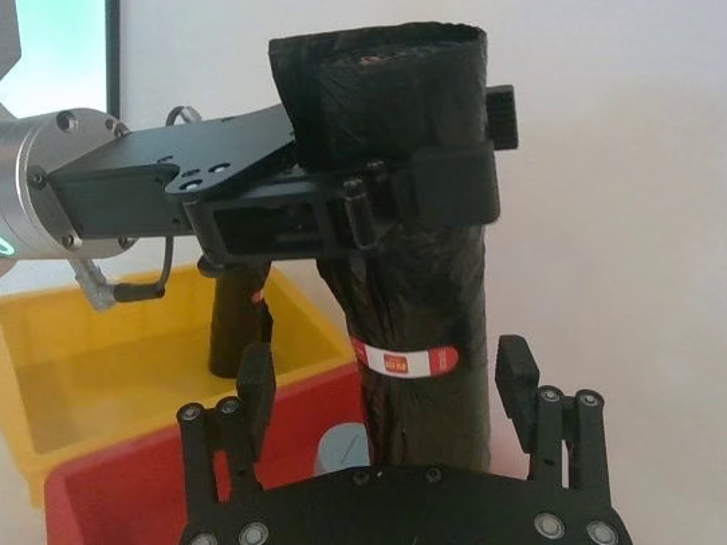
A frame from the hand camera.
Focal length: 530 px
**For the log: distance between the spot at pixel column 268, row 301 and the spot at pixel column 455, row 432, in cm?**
That's roughly 36.3cm.

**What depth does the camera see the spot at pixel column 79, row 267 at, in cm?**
Roughly 22.1cm.

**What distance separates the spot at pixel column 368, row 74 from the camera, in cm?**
It's roughly 10.9cm from the lens.

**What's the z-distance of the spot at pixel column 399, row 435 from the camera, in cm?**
17.2cm from the camera.

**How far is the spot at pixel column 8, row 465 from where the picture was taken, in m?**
Depth: 0.364m.

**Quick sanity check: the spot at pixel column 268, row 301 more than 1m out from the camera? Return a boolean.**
false

